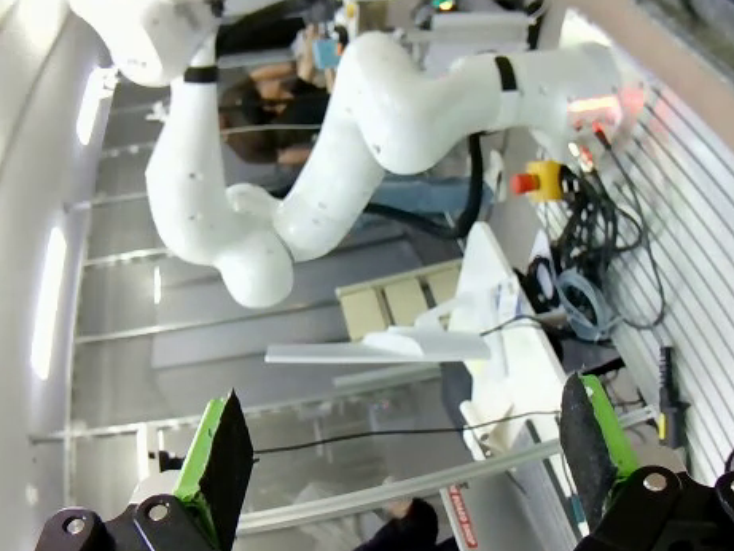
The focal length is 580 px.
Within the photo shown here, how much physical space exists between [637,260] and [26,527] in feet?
8.285

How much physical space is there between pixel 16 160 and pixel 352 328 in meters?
1.983

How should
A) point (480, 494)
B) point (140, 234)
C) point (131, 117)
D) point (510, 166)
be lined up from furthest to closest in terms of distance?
1. point (131, 117)
2. point (140, 234)
3. point (510, 166)
4. point (480, 494)

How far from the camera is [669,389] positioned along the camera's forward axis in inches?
30.12

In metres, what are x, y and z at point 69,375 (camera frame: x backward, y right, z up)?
(-2.891, -1.630, -0.554)

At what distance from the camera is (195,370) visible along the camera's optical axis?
316.4 cm

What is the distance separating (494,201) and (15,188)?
2453 mm

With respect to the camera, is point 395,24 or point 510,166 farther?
point 510,166

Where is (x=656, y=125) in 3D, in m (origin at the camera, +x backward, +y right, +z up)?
(-0.716, 0.397, 0.205)

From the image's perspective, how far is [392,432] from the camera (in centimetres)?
280.2

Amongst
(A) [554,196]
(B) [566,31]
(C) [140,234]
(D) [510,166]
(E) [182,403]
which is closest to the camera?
(B) [566,31]

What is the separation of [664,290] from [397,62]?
1.622ft

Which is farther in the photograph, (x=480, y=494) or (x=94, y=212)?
(x=94, y=212)

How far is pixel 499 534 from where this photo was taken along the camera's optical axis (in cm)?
106.8

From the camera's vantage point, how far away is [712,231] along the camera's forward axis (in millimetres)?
646

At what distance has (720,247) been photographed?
0.637 m

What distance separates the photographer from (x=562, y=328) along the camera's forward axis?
3.379 ft

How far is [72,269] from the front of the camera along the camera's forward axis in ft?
10.668

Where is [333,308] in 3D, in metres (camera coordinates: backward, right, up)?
(-3.596, -0.207, -0.202)

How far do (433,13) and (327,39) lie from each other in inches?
19.10

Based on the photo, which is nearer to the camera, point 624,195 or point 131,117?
point 624,195

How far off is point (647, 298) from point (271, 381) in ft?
8.617

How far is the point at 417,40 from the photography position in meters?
2.371
